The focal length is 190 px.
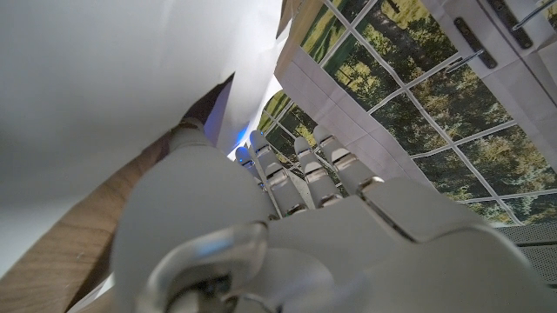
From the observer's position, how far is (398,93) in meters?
0.519

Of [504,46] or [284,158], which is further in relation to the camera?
[284,158]

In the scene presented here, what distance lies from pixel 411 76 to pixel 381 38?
0.113 meters

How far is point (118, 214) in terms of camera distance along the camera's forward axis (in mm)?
129

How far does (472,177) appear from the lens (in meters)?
0.553

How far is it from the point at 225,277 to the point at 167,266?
1.5cm

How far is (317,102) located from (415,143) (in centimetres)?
31.7

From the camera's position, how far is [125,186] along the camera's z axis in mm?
113

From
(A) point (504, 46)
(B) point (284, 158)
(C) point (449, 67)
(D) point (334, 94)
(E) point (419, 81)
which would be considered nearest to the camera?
(A) point (504, 46)

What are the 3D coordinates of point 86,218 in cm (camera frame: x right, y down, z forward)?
(-9.6, 2.7, 9.9)

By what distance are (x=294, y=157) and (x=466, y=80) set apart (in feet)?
1.928

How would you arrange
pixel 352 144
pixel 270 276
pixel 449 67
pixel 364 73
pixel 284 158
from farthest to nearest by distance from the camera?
1. pixel 284 158
2. pixel 352 144
3. pixel 364 73
4. pixel 449 67
5. pixel 270 276

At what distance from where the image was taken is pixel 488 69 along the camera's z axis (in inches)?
15.65

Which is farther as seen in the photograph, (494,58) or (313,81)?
(313,81)

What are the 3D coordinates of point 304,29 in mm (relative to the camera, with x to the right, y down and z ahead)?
(68, -274, 441)

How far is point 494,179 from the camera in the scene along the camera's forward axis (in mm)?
521

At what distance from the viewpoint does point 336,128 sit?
68.6 cm

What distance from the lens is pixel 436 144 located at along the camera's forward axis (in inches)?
21.64

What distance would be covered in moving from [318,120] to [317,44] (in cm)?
23.3

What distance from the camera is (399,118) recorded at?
1.848 ft

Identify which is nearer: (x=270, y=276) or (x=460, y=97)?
(x=270, y=276)

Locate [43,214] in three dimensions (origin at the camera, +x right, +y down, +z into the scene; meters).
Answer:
(-0.086, 0.018, 0.072)

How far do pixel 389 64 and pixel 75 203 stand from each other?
599 millimetres
